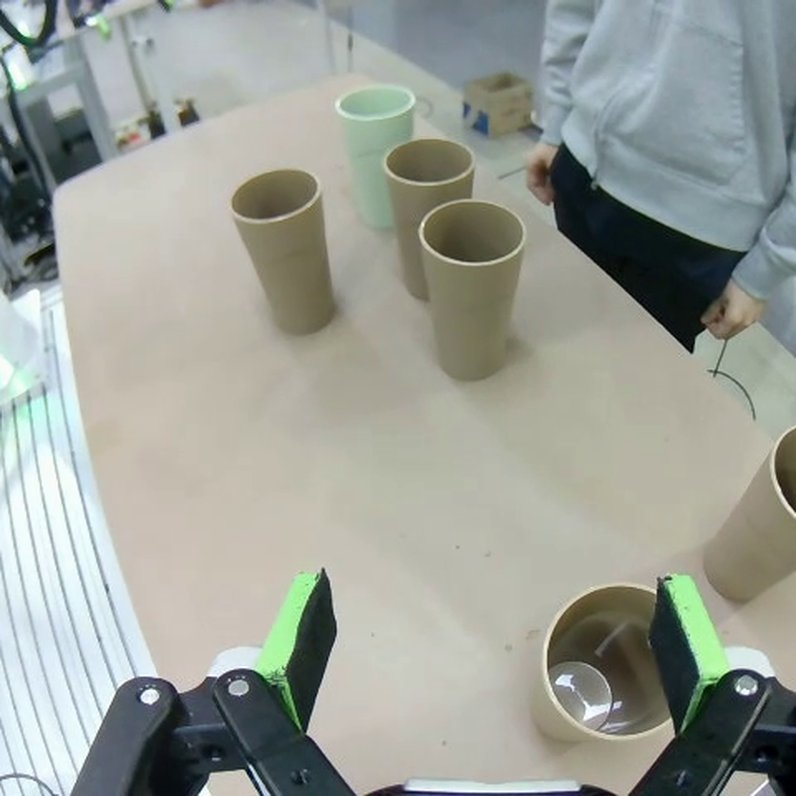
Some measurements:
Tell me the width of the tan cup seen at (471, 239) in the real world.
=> 71 millimetres
